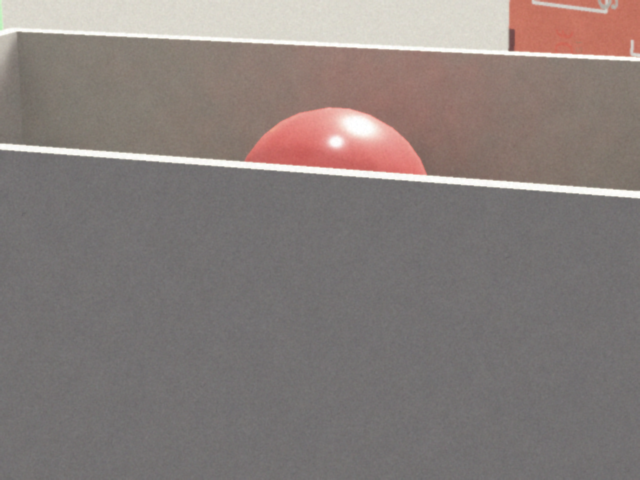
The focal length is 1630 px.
the spot at pixel x=135, y=445/the spot at pixel x=536, y=163 closer to camera:
the spot at pixel x=135, y=445
the spot at pixel x=135, y=445 → the spot at pixel x=202, y=382 length:
3 cm
the spot at pixel x=66, y=294 observed depth:
44 cm
distance from camera to the spot at pixel x=550, y=371:
40 cm
estimated depth of the spot at pixel x=622, y=303:
39 cm
depth to the spot at pixel x=202, y=382:
43 cm
